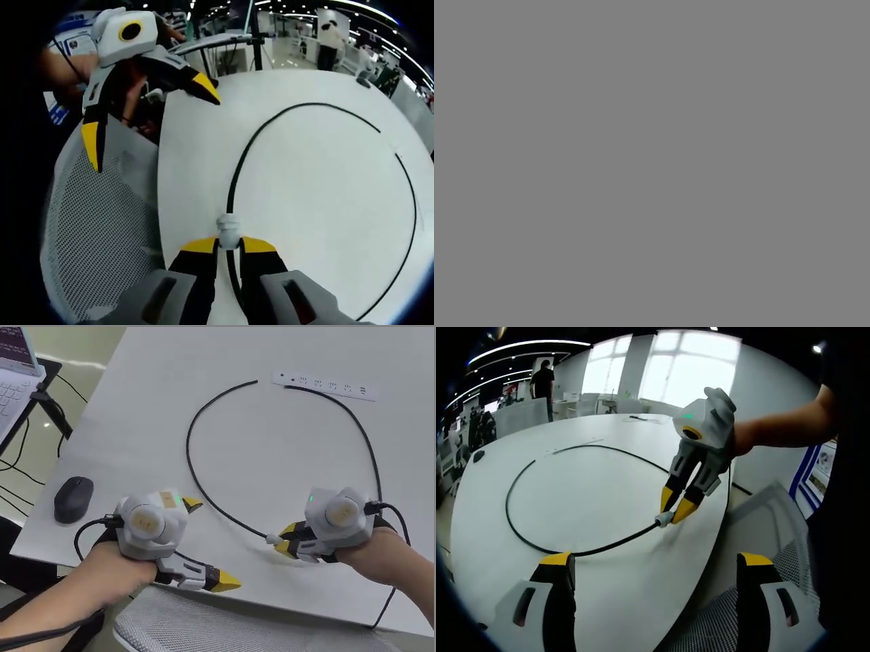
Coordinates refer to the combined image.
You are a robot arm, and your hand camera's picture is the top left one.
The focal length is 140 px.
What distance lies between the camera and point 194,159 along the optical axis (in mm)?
243

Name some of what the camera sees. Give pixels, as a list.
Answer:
- white cable gland (228,230)

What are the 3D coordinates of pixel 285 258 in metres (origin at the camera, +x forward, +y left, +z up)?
(0.138, -0.075, -0.111)

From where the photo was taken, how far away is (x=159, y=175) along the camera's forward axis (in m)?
0.24

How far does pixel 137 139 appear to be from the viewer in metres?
0.24

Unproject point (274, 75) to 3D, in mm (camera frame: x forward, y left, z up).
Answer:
(398, -176, 319)

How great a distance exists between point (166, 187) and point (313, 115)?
337mm

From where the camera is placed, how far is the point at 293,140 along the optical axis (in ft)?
0.77

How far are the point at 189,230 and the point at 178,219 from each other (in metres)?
0.02

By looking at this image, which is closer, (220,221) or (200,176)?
(220,221)

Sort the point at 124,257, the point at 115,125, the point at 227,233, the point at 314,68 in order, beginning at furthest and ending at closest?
the point at 314,68 → the point at 115,125 → the point at 124,257 → the point at 227,233

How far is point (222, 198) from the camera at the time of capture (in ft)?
0.65

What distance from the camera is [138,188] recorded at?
212 millimetres

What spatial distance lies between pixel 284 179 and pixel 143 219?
0.747 feet

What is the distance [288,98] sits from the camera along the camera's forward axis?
1.019 feet

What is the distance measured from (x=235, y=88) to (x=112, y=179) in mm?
376

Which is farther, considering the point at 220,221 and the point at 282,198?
the point at 282,198

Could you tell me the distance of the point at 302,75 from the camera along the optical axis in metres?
0.40
